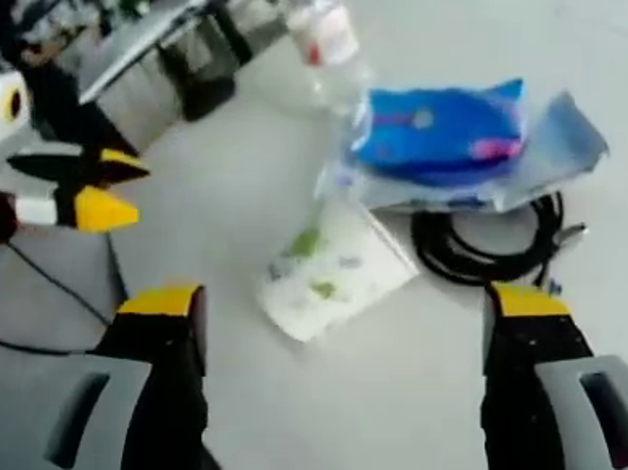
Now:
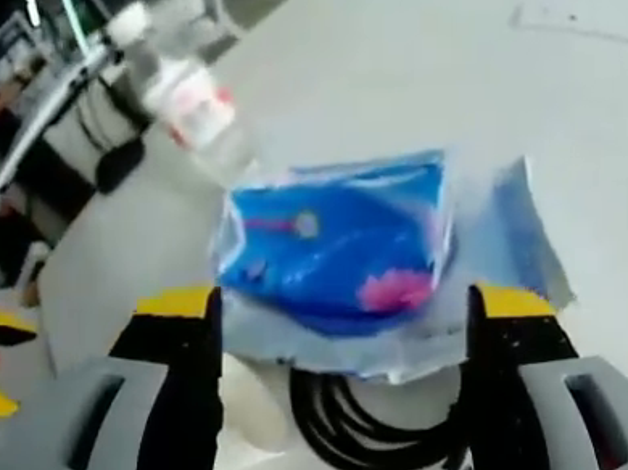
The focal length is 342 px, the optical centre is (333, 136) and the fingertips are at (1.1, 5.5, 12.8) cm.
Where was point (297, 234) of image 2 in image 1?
[415, 124]
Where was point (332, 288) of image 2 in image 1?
[449, 149]
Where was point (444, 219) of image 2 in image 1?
[523, 112]
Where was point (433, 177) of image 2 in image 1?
[518, 87]
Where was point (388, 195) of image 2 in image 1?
[486, 95]
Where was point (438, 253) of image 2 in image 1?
[522, 131]
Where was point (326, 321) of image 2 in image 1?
[439, 175]
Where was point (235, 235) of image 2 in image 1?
[364, 127]
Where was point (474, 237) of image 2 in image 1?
[539, 136]
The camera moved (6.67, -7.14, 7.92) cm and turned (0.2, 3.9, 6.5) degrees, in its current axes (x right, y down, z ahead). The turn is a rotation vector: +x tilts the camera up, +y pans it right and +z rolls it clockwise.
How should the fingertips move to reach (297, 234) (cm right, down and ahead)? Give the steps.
In image 1: (415, 124)
Lens distortion: small
With the camera's turn undone = (415, 124) rotated by (-0.2, -3.9, -6.5) degrees = (389, 118)
Disparity in y = 118 − 234 = -116 px
Pixels from centre = 118 − 136 = -18 px
Depth = (focal length × move down − pixels from centre × move ahead) / disparity = (342 × (-7.14) − (-18) × 7.92) / (-116) = (-2441.88 − (-142.56)) / (-116) = -2299.32 / (-116) = 19.8 cm
Right of the camera ≈ -2.2 cm
Down from the camera ≈ 5.9 cm
Offset = (right, down, depth) − fingertips = (-2.2, 5.9, 19.8) − (1.1, 5.5, 12.8) = (-3.3, 0.4, 7.0) cm
Between the fingers? no
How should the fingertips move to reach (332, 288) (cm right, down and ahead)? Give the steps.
In image 1: (449, 149)
Lens distortion: too large to triangulate
Depth by eye ≈ 15.5 cm
Right of the camera ≈ -0.1 cm
Down from the camera ≈ 7.5 cm
Offset = (right, down, depth) − fingertips = (-0.1, 7.5, 15.5) − (1.1, 5.5, 12.8) = (-1.2, 2.0, 2.7) cm
Between the fingers? no
